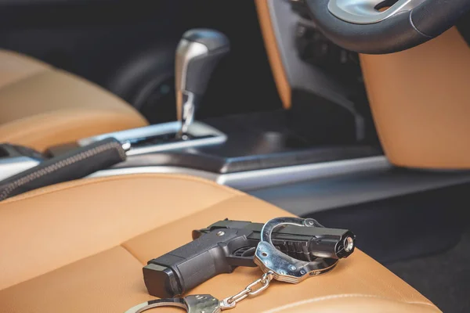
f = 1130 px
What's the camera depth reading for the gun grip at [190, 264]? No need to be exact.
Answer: From the lens, the gun grip at [190, 264] is about 1.1 meters away.
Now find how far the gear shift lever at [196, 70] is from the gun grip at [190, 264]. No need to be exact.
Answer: The gun grip at [190, 264] and the gear shift lever at [196, 70] sit about 0.5 meters from each other.
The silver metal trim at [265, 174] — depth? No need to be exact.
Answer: The camera is separated from the silver metal trim at [265, 174] by 1.4 meters.
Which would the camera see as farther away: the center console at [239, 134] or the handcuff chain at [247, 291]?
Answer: Measured from the camera, the farther of the center console at [239, 134] and the handcuff chain at [247, 291] is the center console.
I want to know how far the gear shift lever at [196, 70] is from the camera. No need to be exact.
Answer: The gear shift lever at [196, 70] lies at roughly 1.5 meters from the camera.
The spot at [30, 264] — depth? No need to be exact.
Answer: Seen from the camera, the spot at [30, 264] lies at a depth of 1.1 meters.
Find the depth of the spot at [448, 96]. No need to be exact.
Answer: Along the camera's viewing axis, the spot at [448, 96] is 1.3 meters out.
